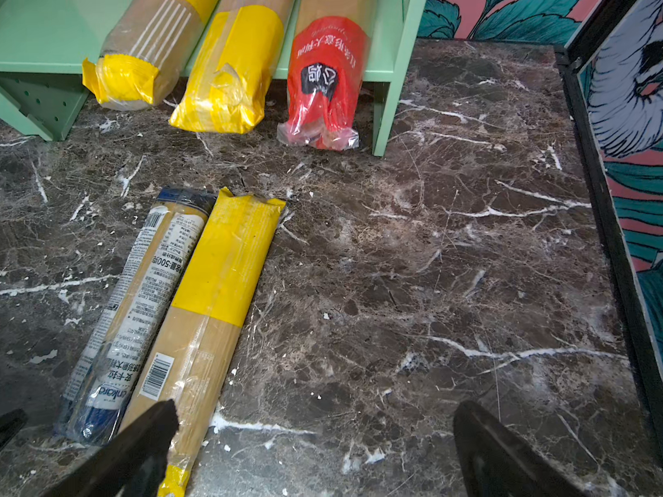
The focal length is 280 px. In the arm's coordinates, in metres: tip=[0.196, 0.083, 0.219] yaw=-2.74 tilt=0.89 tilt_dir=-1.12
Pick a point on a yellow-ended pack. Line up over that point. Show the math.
Yellow-ended pack: pixel (221, 106)
Spot straight below the gripper: (324, 399)
Gap right in the picture ≈ -0.077 m
Gap up in the picture ≈ 0.212 m
Picture right, in the arm's axes = (cos(yaw), sin(yaw)) = (cos(-2.74), sin(-2.74)) = (-0.920, -0.391)
Picture up, in the arm's axes = (-sin(yaw), cos(yaw)) = (0.391, -0.920)
Move = gap right × picture right + gap up × picture up = -0.077 × (-0.920, -0.391) + 0.212 × (0.391, -0.920) = (0.154, -0.165) m
Goal = tip + move = (0.196, 0.083) + (0.154, -0.165) = (0.350, -0.082) m
Length of the move = √(0.154² + (-0.165)²) = 0.226 m
Lined up to begin with (within 0.02 m)? 0.226 ≥ 0.02, so no
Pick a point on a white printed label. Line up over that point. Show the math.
White printed label: pixel (130, 346)
Spot straight below the gripper: (324, 399)
Gap right in the picture ≈ -0.198 m
Gap up in the picture ≈ 0.049 m
Picture right, in the arm's axes = (cos(yaw), sin(yaw)) = (cos(-2.74), sin(-2.74)) = (-0.920, -0.391)
Picture up, in the arm's axes = (-sin(yaw), cos(yaw)) = (0.391, -0.920)
Move = gap right × picture right + gap up × picture up = -0.198 × (-0.920, -0.391) + 0.049 × (0.391, -0.920) = (0.201, 0.032) m
Goal = tip + move = (0.196, 0.083) + (0.201, 0.032) = (0.397, 0.115) m
Length of the move = √(0.201² + 0.032²) = 0.204 m
Lined up to begin with (within 0.02 m)? 0.204 ≥ 0.02, so no
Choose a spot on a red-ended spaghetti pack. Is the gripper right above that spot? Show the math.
Red-ended spaghetti pack: pixel (335, 23)
Spot straight below the gripper: (324, 399)
Gap right in the picture ≈ 0.020 m
Gap up in the picture ≈ 0.278 m
Picture right, in the arm's axes = (cos(yaw), sin(yaw)) = (cos(-2.74), sin(-2.74)) = (-0.920, -0.391)
Picture up, in the arm's axes = (-sin(yaw), cos(yaw)) = (0.391, -0.920)
Move = gap right × picture right + gap up × picture up = 0.020 × (-0.920, -0.391) + 0.278 × (0.391, -0.920) = (0.090, -0.264) m
Goal = tip + move = (0.196, 0.083) + (0.090, -0.264) = (0.286, -0.181) m
Length of the move = √(0.090² + (-0.264)²) = 0.279 m
Lined up (within 0.02 m)? 0.279 ≥ 0.02, so no
